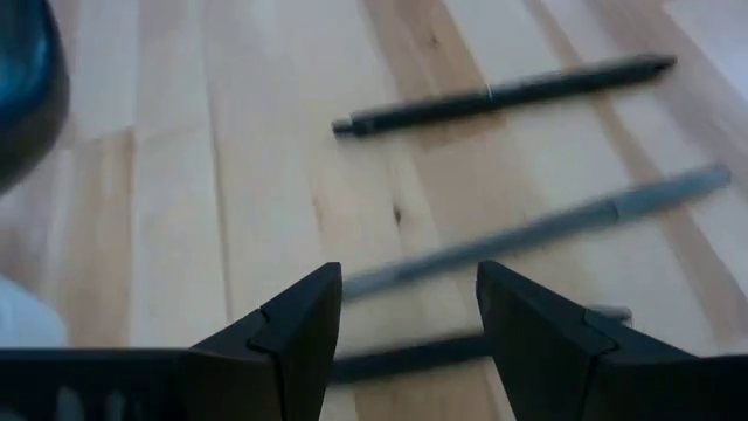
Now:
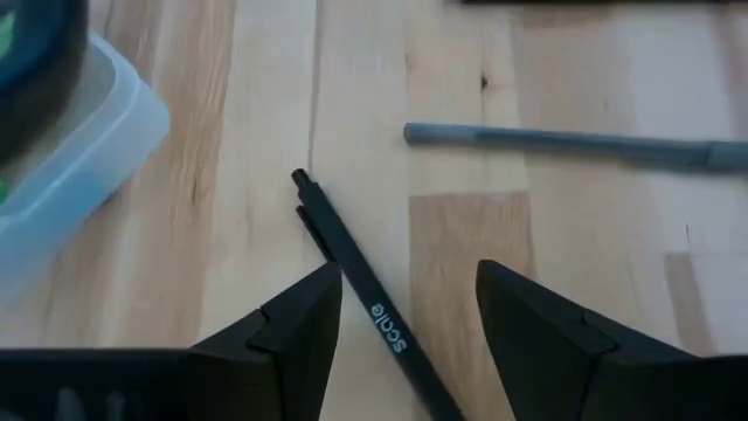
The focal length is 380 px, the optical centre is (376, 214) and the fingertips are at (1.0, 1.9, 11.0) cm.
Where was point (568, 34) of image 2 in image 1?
[468, 148]
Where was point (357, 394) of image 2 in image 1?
out of view
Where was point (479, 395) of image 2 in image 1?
out of view
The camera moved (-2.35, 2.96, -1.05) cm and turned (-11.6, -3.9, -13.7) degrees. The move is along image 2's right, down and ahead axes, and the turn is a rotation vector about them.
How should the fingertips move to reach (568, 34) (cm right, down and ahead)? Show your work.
Match in image 1: (468, 148)
Lens distortion: small
With the camera's turn undone = (468, 148) rotated by (11.6, 3.9, 13.7) degrees = (525, 93)
Shift in y = 93 - 34 = 59 px
Pixels from centre = 93 - 214 = -121 px
Depth = (focal length × move down - pixels from centre × move ahead) / shift = (380 × 2.96 - (-121) × (-1.05)) / 59 = (1124.8 - 127.05) / 59 = 997.75 / 59 = 16.9 cm
Right of the camera ≈ 8.7 cm
Down from the camera ≈ -8.1 cm
Offset = (right, down, depth) - fingertips = (8.7, -8.1, 16.9) - (1.0, 1.9, 11.0) = (7.7, -10.0, 5.9) cm
Between the fingers? no
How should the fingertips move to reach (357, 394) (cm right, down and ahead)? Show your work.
Match in image 1: out of view, so can't triangulate
Depth by eye ≈ 13.9 cm
Right of the camera = (x - centre x) × depth / focal length = (357 - 376) × 13.9 / 380 = -0.7 cm
Down from the camera = (y - centre y) × depth / focal length = (394 - 214) × 13.9 / 380 = 6.6 cm
Offset = (right, down, depth) - fingertips = (-0.7, 6.6, 13.9) - (1.0, 1.9, 11.0) = (-1.7, 4.7, 2.9) cm
Between the fingers? no
